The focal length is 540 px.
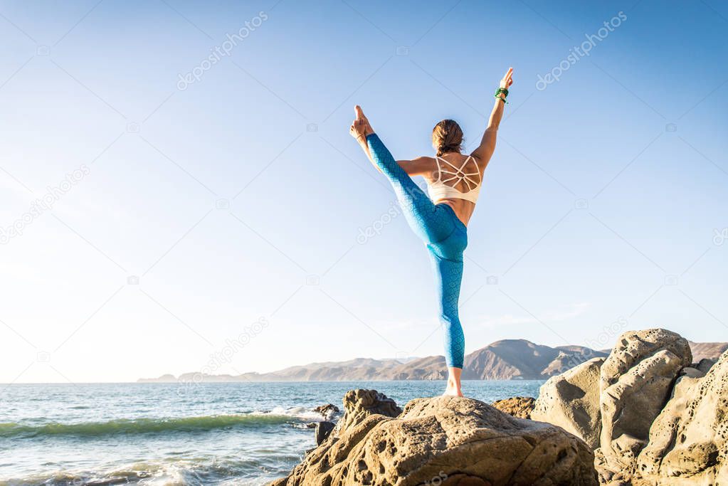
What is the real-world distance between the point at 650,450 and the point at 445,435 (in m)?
3.97

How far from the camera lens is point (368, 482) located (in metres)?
4.01

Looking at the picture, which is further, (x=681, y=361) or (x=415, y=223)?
(x=681, y=361)

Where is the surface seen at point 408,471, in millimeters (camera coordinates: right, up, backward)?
(316, -1612, -3775)

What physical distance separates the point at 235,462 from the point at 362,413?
367 cm

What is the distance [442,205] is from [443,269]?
0.58 meters

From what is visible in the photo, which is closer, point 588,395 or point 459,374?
point 459,374

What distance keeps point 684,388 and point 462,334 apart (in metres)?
4.07

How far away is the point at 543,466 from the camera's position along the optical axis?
4152 millimetres

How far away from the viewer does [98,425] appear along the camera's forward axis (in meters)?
25.9

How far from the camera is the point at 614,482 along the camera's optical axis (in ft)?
21.9

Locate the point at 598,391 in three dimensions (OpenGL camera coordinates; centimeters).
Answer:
(390, -248, -891)

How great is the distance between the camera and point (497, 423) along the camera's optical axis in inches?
166

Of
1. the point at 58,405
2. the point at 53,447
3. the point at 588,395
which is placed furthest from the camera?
the point at 58,405

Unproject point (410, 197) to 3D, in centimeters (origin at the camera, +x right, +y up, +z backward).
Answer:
(41, 40, -466)

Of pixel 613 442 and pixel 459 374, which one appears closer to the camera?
pixel 459 374

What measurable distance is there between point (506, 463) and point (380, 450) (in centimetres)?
94

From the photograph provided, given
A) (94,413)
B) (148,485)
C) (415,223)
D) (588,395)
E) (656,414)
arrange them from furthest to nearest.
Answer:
(94,413) > (148,485) > (588,395) > (656,414) > (415,223)

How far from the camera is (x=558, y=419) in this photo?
357 inches

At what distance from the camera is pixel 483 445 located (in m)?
3.92

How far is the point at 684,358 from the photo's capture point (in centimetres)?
800

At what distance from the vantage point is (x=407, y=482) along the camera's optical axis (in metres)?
3.75

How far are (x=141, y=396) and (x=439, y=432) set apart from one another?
6598 cm
